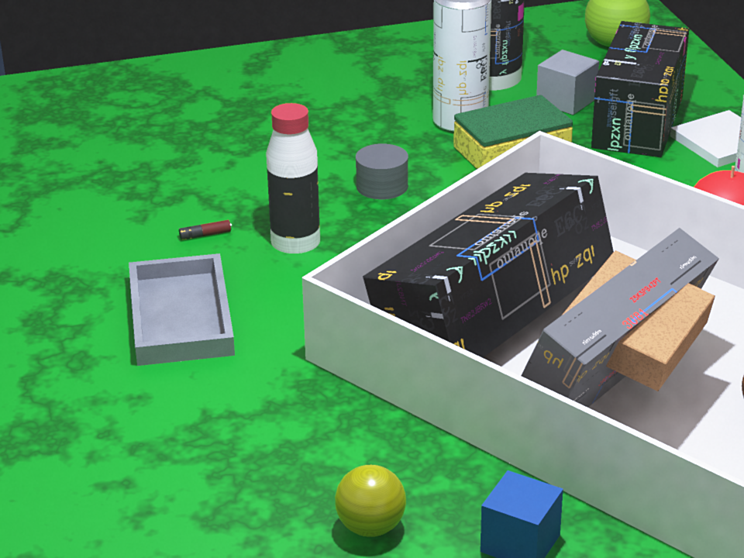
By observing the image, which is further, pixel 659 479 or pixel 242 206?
pixel 242 206

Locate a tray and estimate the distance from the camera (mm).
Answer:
[180,310], 1322 mm

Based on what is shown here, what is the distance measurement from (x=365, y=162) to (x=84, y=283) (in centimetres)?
27.5

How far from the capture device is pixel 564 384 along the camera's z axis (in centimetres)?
113.1

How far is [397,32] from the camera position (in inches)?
69.58

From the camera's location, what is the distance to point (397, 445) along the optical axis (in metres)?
1.179

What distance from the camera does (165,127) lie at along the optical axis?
1593 mm

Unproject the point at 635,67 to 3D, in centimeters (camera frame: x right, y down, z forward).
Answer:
(24.2, -19.5, 151.9)

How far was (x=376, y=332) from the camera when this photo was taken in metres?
1.197

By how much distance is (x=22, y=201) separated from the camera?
1478 millimetres

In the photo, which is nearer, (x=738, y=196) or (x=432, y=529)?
(x=432, y=529)

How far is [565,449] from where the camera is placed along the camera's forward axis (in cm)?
111.6

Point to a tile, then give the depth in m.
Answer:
(711,137), 1.541 m

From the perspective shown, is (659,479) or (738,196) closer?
(659,479)

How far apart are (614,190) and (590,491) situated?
0.348 m

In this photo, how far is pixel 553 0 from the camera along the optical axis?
13.404ft

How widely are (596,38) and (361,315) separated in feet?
2.072

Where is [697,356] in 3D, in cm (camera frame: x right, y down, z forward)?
(24.9, 5.9, 126.0)

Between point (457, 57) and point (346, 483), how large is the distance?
1.864 feet
